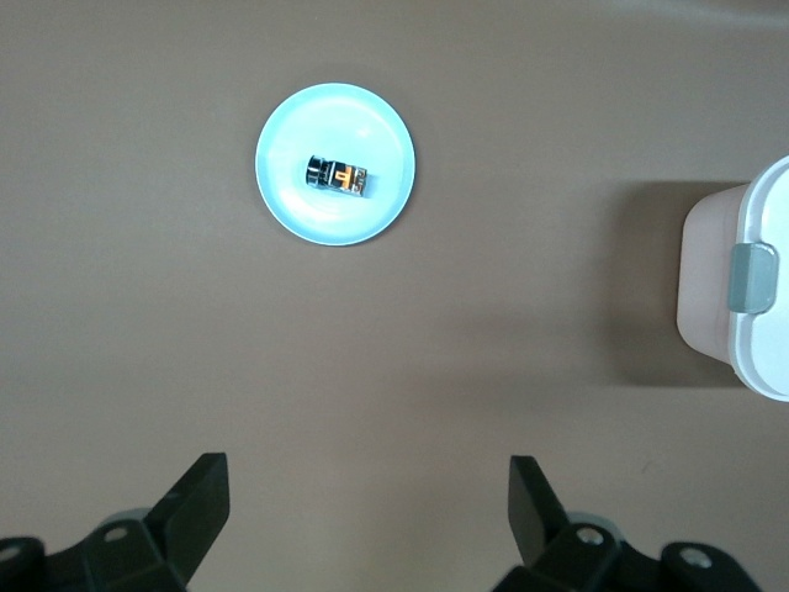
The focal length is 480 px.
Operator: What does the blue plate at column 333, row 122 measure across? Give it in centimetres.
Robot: 19
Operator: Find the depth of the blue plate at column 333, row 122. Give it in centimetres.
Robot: 56
